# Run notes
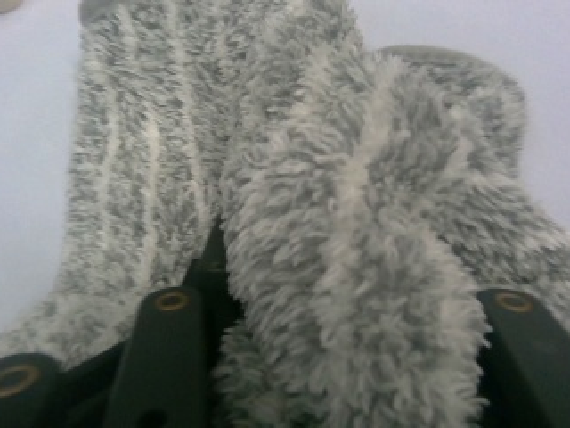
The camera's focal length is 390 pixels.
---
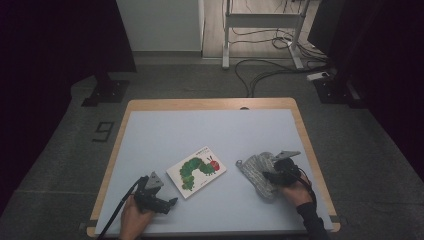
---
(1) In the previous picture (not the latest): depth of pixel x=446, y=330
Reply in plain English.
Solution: About 2.5 inches from the camera.
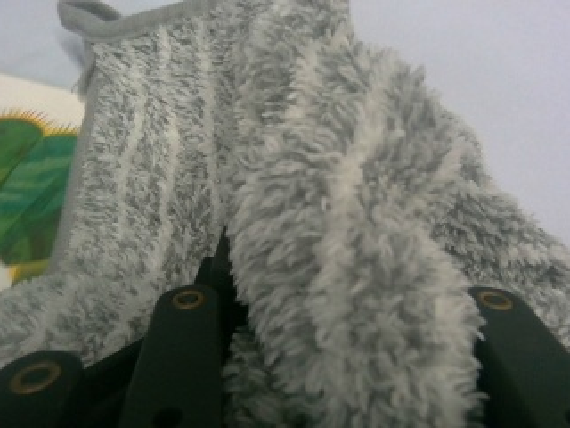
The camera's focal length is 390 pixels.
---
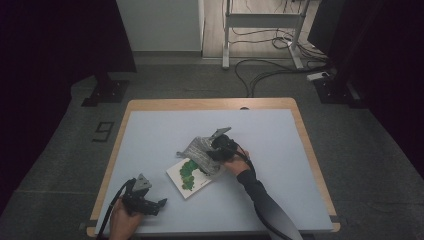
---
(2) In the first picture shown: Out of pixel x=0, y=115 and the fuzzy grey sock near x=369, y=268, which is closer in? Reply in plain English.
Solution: It looks like the fuzzy grey sock near x=369, y=268 is nearer.
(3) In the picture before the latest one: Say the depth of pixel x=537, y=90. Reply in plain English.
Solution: Pixel x=537, y=90 sits about 6.3 inches away.
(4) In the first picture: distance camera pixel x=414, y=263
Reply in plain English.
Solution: It's about 2.8 inches away.
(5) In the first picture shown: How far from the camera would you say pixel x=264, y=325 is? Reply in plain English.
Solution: The camera is 2.8 inches from pixel x=264, y=325.
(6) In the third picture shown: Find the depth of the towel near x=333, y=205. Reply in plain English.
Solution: About 3.1 inches.
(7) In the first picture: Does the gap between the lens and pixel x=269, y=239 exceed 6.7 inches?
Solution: no
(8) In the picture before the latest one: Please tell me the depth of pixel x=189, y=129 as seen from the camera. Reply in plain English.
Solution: 5.2 inches or so.
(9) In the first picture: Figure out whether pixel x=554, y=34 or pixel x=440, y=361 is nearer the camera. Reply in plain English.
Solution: Pixel x=440, y=361.
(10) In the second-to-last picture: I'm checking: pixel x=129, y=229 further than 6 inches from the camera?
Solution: no
